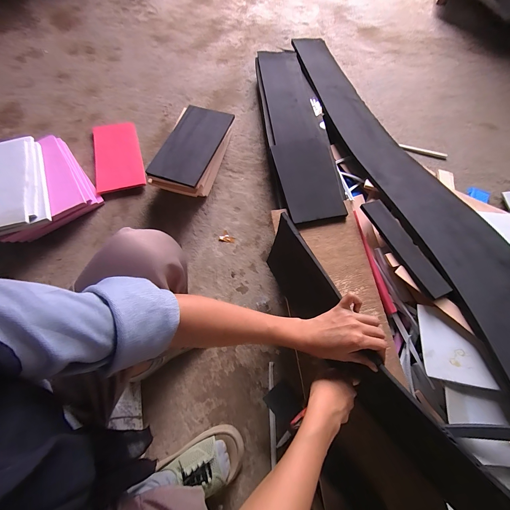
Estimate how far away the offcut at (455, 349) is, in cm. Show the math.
Endpoints: (417, 310), (499, 389)
True span ~ 24.6 cm
Apparent span = sqrt((499 - 417)**2 + (389 - 310)**2) = 114 px
Focal length ~ 260 px
Depth = focal length * true span / apparent span = 260 * 24.6 / 114 = 56.1 cm
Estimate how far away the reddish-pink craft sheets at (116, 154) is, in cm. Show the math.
Endpoints: (111, 124), (122, 190)
True span ~ 21.8 cm
Apparent span = sqrt((122 - 111)**2 + (190 - 124)**2) = 67 px
Depth = focal length * true span / apparent span = 260 * 21.8 / 67 = 84.6 cm
